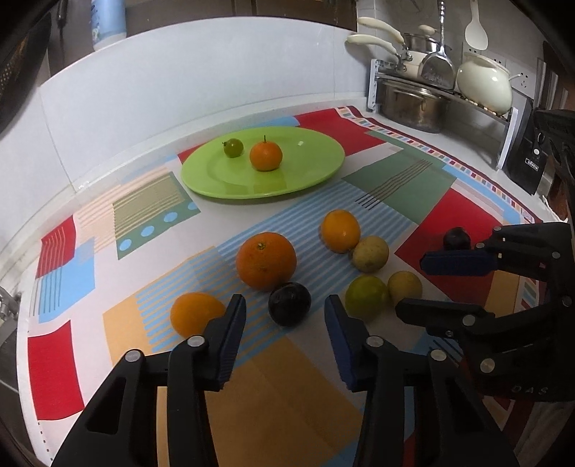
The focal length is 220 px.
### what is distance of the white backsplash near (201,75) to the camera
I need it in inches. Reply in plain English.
Along the camera's viewing axis, the white backsplash near (201,75) is 10.2 inches out.

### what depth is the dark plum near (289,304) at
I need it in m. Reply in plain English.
The estimated depth of the dark plum near (289,304) from the camera is 0.124 metres.

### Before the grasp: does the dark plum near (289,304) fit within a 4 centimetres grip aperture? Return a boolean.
true

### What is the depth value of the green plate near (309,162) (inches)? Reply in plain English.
The depth of the green plate near (309,162) is 10.6 inches.

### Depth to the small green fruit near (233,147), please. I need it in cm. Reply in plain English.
The range from the camera to the small green fruit near (233,147) is 28.4 centimetres.

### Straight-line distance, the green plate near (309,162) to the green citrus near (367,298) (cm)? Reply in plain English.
Between the green plate near (309,162) and the green citrus near (367,298), the distance is 20.1 centimetres.

